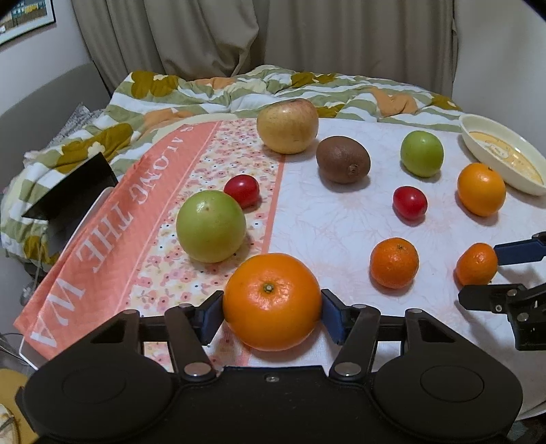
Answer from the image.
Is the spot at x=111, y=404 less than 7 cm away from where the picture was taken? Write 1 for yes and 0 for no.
1

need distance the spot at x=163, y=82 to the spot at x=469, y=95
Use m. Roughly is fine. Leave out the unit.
1.47

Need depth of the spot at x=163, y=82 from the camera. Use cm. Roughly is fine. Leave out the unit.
87

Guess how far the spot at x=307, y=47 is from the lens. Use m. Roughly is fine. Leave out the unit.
1.13

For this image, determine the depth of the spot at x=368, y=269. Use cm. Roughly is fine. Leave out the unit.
18

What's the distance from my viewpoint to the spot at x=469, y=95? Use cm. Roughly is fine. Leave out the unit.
85

